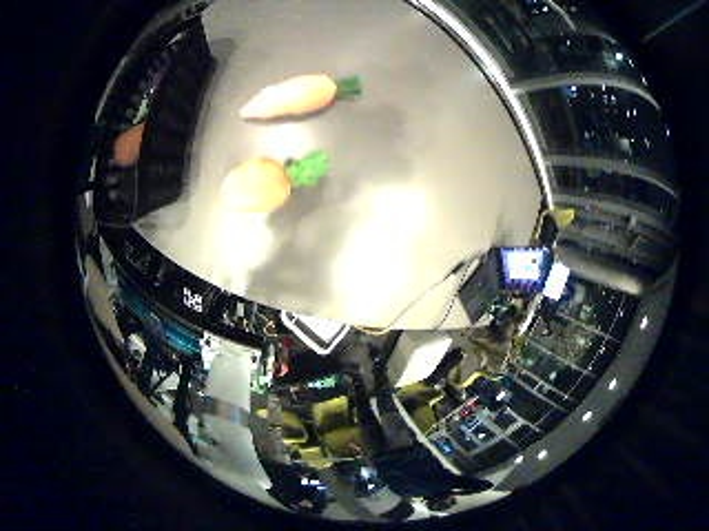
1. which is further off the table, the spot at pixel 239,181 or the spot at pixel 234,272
The spot at pixel 239,181
